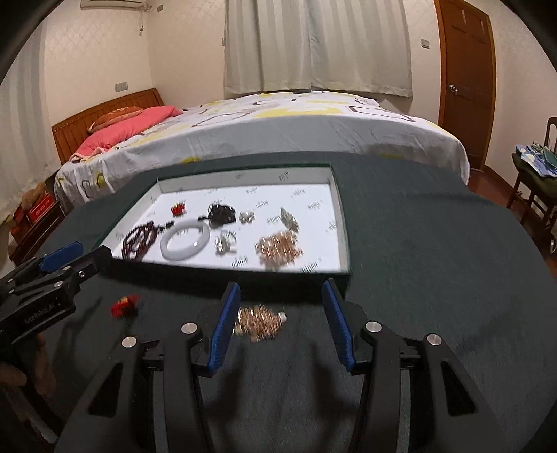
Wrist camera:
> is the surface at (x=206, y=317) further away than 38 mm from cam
Yes.
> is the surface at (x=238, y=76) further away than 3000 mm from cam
No.
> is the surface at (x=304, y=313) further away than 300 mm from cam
No.
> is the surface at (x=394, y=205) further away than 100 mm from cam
Yes.
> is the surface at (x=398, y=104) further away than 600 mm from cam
Yes.
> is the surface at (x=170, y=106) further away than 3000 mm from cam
No.
